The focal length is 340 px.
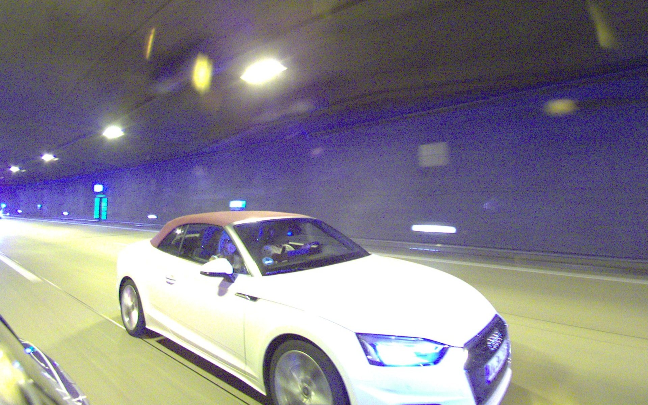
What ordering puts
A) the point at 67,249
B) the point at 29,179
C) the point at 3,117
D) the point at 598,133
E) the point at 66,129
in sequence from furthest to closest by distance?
the point at 29,179 > the point at 66,129 > the point at 3,117 > the point at 67,249 > the point at 598,133

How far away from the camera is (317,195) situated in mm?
13612

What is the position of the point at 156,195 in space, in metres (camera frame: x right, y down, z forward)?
(-11.20, -0.37, 23.13)

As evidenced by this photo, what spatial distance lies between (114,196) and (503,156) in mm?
28774

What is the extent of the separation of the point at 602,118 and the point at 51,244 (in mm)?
18448

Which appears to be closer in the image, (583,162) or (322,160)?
(583,162)

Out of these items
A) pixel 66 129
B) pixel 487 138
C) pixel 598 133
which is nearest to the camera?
pixel 598 133

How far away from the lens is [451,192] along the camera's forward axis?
33.0 feet

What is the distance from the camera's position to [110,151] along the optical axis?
20.9m

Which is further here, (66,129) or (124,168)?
(124,168)

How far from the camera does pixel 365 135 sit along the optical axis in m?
12.2

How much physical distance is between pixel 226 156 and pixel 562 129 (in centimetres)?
1449

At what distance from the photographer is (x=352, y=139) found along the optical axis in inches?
493

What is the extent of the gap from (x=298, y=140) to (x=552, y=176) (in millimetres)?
9196

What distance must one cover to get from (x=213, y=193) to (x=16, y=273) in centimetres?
1111

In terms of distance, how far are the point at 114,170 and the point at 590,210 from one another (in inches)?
1208

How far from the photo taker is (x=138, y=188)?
983 inches

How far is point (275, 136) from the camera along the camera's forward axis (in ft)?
50.5

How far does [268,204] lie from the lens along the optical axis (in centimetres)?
1551

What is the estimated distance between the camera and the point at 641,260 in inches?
288

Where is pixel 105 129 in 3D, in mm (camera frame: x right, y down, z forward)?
(-9579, -3141, 15133)

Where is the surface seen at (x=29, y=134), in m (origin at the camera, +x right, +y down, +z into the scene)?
(-14.23, -3.19, 16.57)

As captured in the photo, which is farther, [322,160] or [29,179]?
[29,179]
